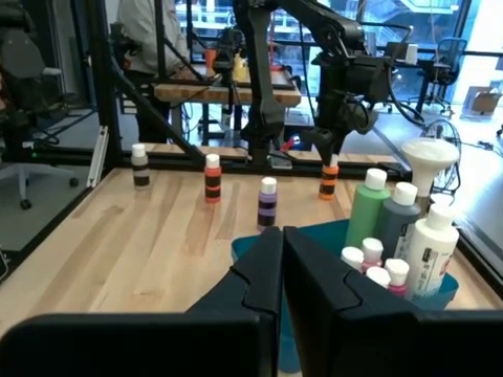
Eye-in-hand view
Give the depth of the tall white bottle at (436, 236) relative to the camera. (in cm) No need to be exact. 39 cm.
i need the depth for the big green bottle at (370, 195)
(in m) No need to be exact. 0.48 m.
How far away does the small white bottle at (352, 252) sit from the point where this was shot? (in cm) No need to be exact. 41 cm.
